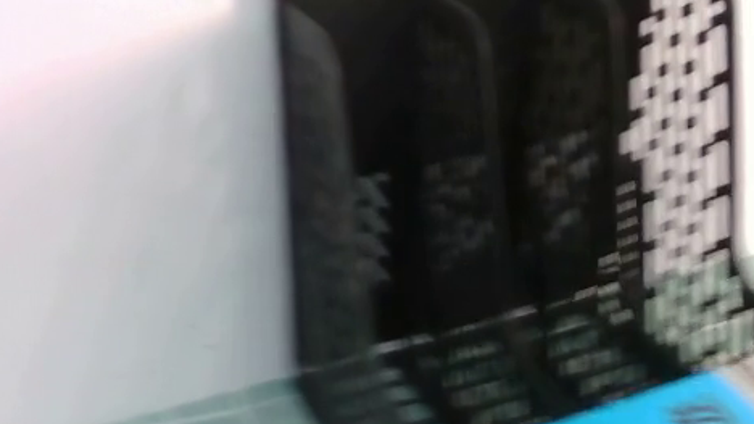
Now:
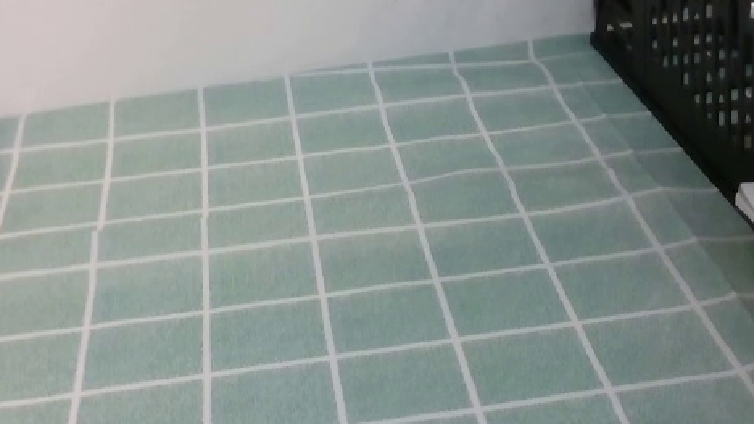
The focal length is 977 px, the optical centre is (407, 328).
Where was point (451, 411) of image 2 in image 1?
out of view
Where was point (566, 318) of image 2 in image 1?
out of view
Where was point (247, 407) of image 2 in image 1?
out of view
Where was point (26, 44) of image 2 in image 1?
out of view
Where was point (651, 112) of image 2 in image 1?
out of view
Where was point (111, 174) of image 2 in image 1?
out of view
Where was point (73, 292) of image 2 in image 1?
out of view
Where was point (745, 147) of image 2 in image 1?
out of view
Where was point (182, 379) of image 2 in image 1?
out of view
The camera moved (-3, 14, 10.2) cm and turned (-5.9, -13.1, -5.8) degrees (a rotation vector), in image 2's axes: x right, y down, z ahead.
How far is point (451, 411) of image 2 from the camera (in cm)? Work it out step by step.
In image 1: out of view, so can't triangulate
Depth by eye ≈ 35.8 cm
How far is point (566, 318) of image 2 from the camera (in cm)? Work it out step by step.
In image 1: out of view, so can't triangulate
Depth by eye ≈ 39.4 cm
